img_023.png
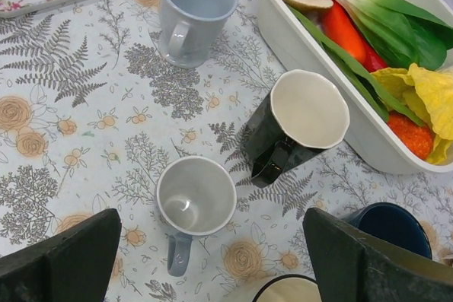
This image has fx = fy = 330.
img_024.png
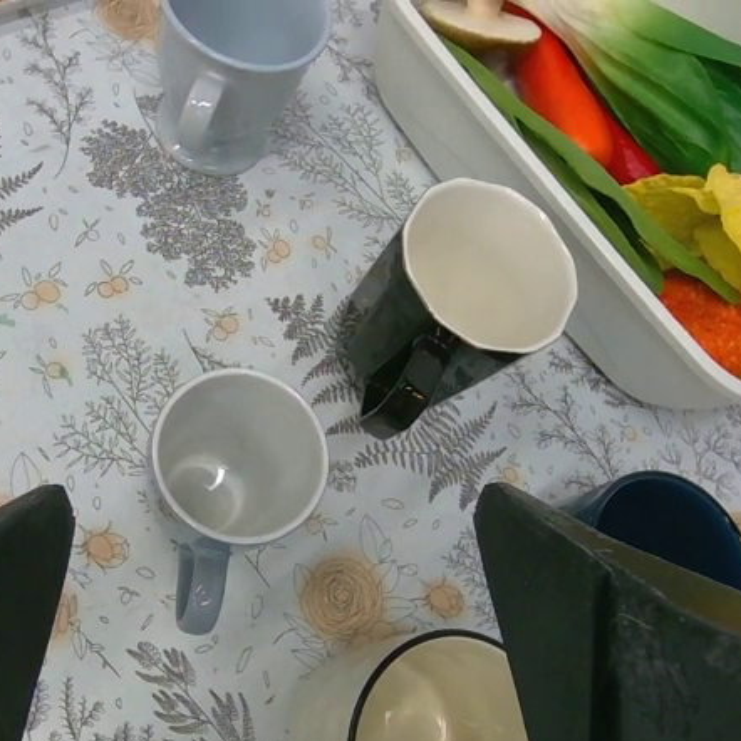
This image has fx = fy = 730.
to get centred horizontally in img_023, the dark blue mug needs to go left.
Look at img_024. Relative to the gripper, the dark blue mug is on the right.
